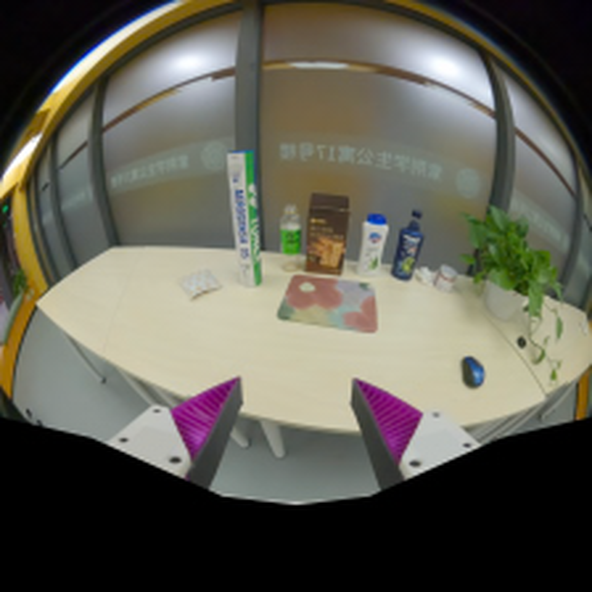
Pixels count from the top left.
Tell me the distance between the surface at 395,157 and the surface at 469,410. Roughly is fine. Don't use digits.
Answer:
seventy-nine centimetres
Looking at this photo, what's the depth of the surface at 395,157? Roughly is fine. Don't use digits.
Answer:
sixty-four centimetres
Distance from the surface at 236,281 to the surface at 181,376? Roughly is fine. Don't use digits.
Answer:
thirty-six centimetres
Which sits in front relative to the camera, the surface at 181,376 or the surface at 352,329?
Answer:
the surface at 181,376
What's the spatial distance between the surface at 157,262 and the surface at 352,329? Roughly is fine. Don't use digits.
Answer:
seventy-nine centimetres
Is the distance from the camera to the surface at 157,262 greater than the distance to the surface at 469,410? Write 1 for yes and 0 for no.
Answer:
1
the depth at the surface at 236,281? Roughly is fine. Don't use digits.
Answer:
seventy-one centimetres
